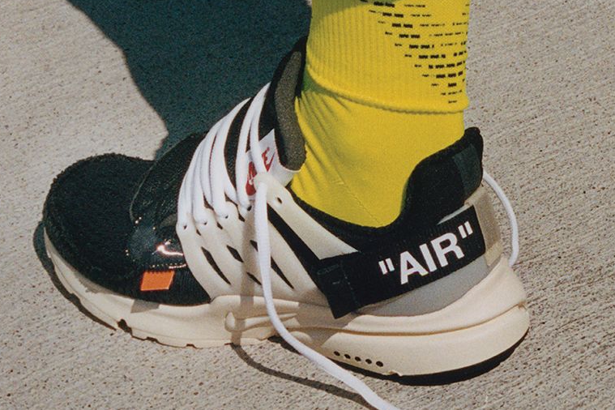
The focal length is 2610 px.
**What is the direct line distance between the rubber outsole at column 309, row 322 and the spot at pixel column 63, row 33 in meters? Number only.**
0.36

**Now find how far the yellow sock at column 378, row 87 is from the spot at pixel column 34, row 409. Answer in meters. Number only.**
0.27

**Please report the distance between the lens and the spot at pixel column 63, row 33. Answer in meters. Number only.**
1.74

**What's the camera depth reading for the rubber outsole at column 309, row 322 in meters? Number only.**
1.47

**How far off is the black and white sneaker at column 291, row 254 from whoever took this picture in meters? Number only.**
1.45

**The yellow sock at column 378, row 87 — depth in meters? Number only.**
1.39

